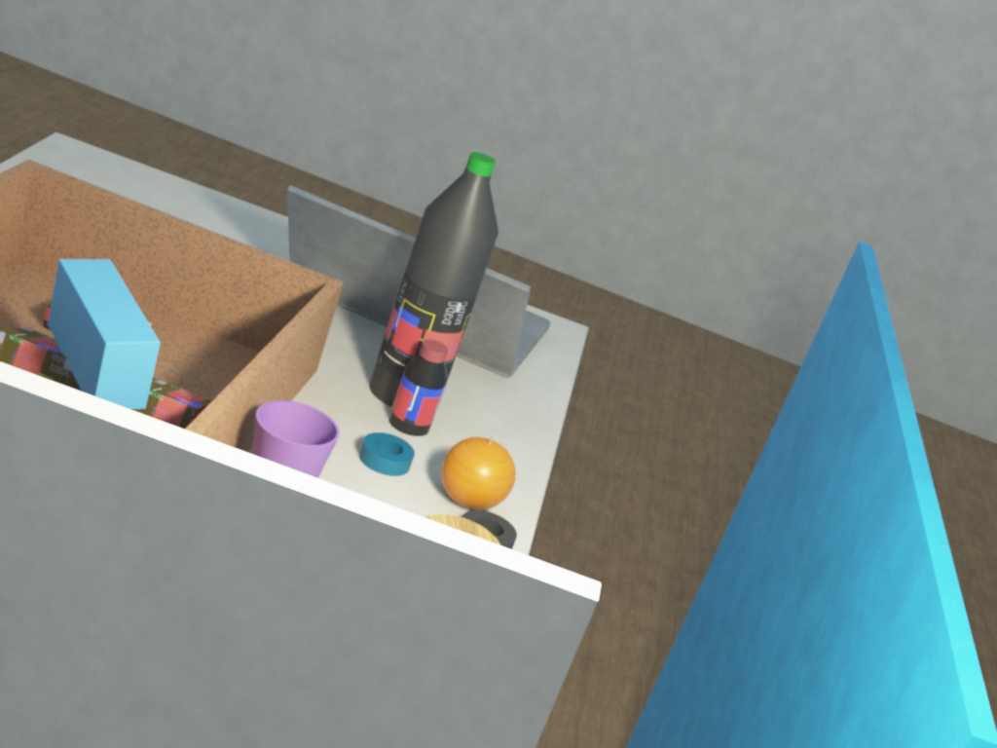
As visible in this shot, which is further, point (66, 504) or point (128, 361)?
point (128, 361)

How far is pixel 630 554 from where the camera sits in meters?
3.350

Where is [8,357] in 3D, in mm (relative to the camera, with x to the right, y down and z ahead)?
(-473, -16, 1433)

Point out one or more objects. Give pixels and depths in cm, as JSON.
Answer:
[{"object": "laptop", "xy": [381, 273], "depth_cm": 184.5}, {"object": "bottle", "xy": [440, 276], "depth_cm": 167.3}]

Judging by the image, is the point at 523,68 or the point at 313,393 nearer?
the point at 313,393

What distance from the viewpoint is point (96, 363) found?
4.463ft

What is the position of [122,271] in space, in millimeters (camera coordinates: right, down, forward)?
(-445, -121, 1754)

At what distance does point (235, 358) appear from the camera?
1.722 metres

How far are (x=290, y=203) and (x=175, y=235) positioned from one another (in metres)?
0.154

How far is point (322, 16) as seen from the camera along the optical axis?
465.3 cm

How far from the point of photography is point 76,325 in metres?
1.403

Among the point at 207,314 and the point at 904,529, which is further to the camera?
the point at 207,314

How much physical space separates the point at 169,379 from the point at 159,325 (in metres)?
0.124

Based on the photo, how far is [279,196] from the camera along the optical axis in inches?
180.78

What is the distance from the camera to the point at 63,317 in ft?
4.697

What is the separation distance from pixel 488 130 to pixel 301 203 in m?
2.937

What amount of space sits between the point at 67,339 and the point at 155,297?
0.338 m

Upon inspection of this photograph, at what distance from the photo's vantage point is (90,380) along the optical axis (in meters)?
1.377
